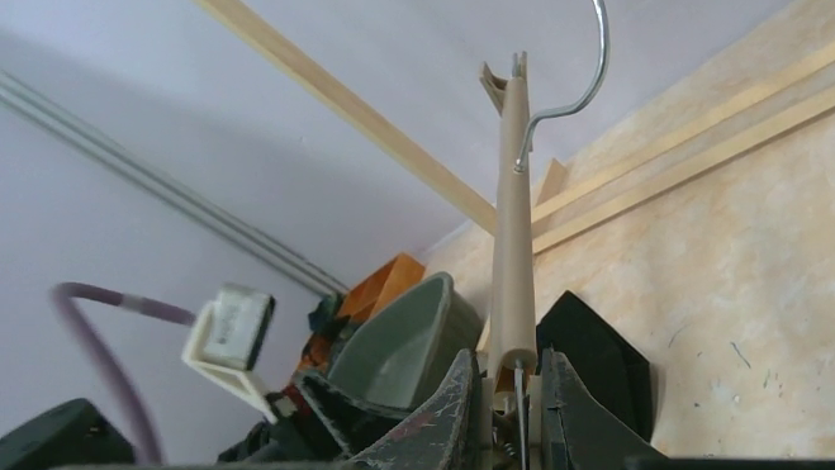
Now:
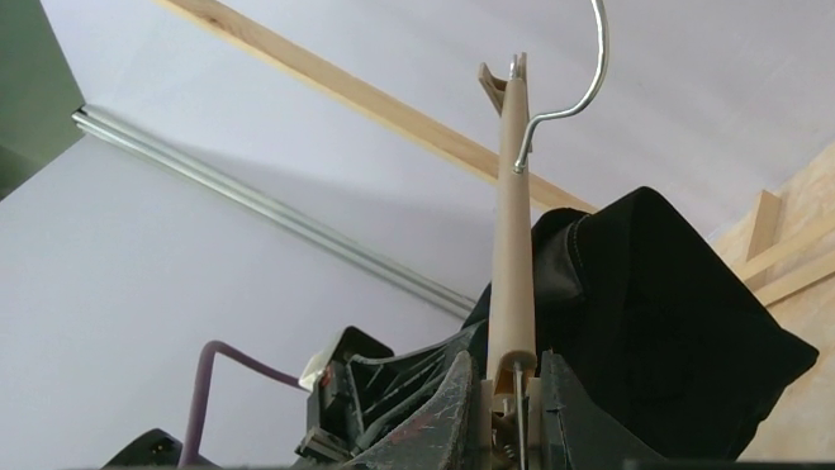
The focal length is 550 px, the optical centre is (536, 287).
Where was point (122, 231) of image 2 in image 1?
out of view
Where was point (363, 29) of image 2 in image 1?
out of view
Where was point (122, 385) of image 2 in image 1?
out of view
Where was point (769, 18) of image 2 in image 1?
[576, 13]
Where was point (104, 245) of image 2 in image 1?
out of view
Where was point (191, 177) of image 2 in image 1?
out of view
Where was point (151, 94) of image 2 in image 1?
out of view
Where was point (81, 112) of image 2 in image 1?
out of view
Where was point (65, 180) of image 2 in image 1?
out of view
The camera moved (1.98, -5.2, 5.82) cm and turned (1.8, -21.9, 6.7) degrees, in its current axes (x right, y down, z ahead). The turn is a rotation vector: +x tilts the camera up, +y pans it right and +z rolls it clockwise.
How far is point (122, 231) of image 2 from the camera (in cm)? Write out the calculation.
Match in image 1: out of view, so can't triangulate
Estimated depth ≈ 85.4 cm
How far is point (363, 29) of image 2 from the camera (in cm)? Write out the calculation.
Match in image 1: out of view, so can't triangulate
Estimated depth ≈ 61.1 cm
